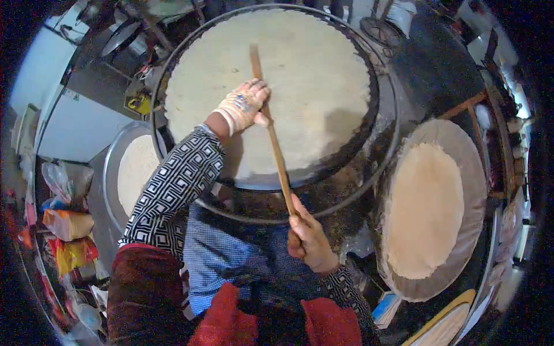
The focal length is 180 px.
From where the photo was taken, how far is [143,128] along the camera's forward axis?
720mm

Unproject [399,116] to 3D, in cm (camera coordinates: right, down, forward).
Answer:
(38.4, -16.5, 41.3)

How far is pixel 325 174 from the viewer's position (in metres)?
0.396

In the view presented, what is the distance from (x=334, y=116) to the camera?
0.401m

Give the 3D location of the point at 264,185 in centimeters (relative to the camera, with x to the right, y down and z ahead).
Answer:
(-1.7, 3.3, 40.3)

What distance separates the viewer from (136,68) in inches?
31.32

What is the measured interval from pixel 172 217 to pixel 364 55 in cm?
62.8

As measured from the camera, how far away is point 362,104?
15.56 inches

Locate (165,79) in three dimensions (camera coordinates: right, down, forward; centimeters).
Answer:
(-37.7, -32.6, 48.2)

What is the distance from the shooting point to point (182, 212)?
0.244 metres

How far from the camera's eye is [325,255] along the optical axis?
1.030 feet

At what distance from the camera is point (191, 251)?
428 mm

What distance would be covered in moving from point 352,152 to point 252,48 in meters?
0.415

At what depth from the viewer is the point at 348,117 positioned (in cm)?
39.8
